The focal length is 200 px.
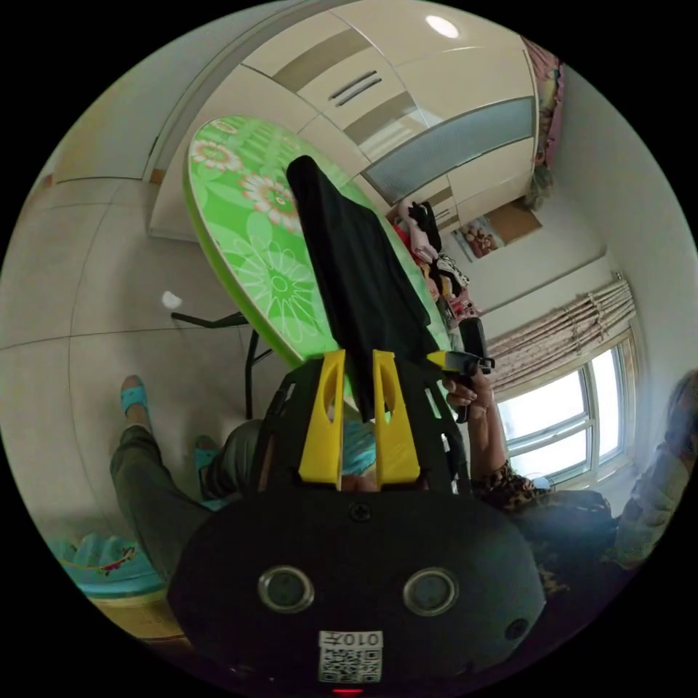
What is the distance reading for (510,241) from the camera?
6.694ft

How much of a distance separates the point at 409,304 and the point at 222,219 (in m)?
0.434

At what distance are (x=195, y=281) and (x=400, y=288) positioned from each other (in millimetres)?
1317

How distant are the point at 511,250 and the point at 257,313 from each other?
3.279 meters

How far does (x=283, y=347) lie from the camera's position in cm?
18.3

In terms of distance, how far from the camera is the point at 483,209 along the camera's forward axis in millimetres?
1893

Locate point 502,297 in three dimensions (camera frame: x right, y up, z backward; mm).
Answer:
(2020, 791, -2218)

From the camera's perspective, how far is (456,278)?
2.100 m

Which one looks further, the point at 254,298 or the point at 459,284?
the point at 459,284

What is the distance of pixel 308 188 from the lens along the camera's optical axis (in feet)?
0.940

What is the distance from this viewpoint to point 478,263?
7.758ft

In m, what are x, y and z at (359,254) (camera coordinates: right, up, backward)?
(0.015, 0.185, -0.344)

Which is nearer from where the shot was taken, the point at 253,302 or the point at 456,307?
the point at 253,302

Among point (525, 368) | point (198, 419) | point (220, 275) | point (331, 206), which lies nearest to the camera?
point (220, 275)

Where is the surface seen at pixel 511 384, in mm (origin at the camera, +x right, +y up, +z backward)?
(1972, -332, -2051)

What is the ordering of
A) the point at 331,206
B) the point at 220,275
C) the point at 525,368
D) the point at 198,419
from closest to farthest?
the point at 220,275 → the point at 331,206 → the point at 198,419 → the point at 525,368

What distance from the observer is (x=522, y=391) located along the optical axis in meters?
2.063

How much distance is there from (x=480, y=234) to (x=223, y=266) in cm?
332.9

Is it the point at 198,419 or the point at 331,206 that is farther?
the point at 198,419

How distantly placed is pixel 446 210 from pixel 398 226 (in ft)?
2.821

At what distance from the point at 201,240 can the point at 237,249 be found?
0.039 metres

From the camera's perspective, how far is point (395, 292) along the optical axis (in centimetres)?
46.1

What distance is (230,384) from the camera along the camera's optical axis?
1081mm
